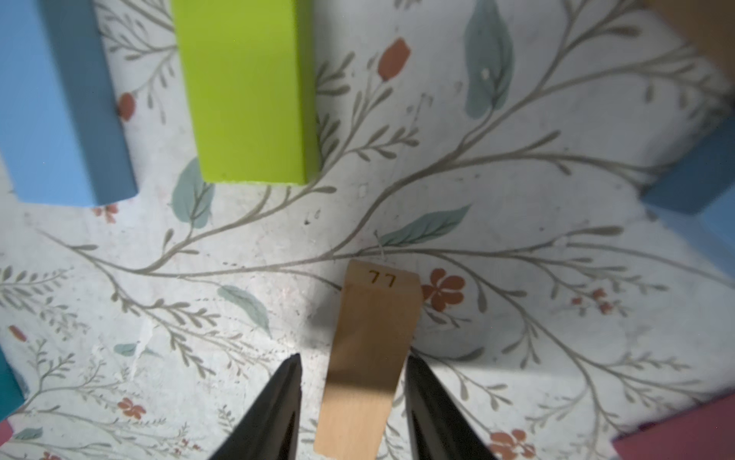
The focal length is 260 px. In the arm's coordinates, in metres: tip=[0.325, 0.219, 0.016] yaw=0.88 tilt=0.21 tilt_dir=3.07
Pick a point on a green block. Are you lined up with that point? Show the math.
Green block: at (246, 48)
Where the gripper would land: (358, 372)
Offset right in the image ~ -0.026 m
Offset up in the image ~ 0.095 m
Image right, in the arm's axes = (cos(yaw), sin(yaw)) = (cos(0.88), sin(0.88)) = (0.637, 0.771)
Image up, in the arm's axes = (-sin(yaw), cos(yaw)) = (-0.771, 0.637)
Move = offset right * image right + offset up * image up = -0.026 * (0.637, 0.771) + 0.095 * (-0.771, 0.637) = (-0.090, 0.040) m
New position = tip + move = (0.325, 0.219) + (-0.090, 0.040) = (0.235, 0.259) m
Length of the move = sqrt((-0.090)**2 + 0.040**2) = 0.098 m
Lined up (within 0.02 m)? 0.098 >= 0.02, so no
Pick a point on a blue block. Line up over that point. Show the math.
Blue block: at (62, 141)
Where the gripper would land: (358, 372)
Offset right in the image ~ -0.084 m
Offset up in the image ~ 0.075 m
Image right, in the arm's axes = (cos(yaw), sin(yaw)) = (cos(0.88), sin(0.88)) = (0.637, 0.771)
Image up, in the arm's axes = (-sin(yaw), cos(yaw)) = (-0.771, 0.637)
Move = offset right * image right + offset up * image up = -0.084 * (0.637, 0.771) + 0.075 * (-0.771, 0.637) = (-0.111, -0.017) m
New position = tip + move = (0.325, 0.219) + (-0.111, -0.017) = (0.214, 0.202) m
Length of the move = sqrt((-0.111)**2 + (-0.017)**2) = 0.112 m
Lined up before the move (within 0.02 m)? 0.112 >= 0.02, so no
